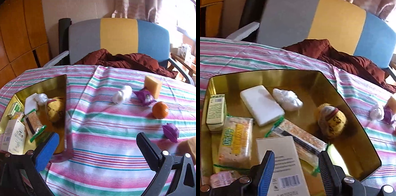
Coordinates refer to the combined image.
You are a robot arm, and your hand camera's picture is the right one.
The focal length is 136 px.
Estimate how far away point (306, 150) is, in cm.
21.3
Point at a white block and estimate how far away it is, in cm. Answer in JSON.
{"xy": [262, 105], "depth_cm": 26.6}
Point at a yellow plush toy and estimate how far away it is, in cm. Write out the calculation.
Location: (331, 120)
Opposite edges: (319, 128), (342, 112)
Span in pixels = sqrt((342 - 319)**2 + (128 - 112)**2) = 28 px
Real span ~ 5.6 cm
Depth = focal length * real span / span in pixels = 136 * 5.6 / 28 = 27.2 cm
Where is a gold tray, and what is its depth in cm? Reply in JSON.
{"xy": [355, 140], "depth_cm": 26.4}
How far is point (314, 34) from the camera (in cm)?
86.0
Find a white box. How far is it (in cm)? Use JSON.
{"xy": [284, 171], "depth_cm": 15.5}
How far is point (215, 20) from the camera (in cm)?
83.0
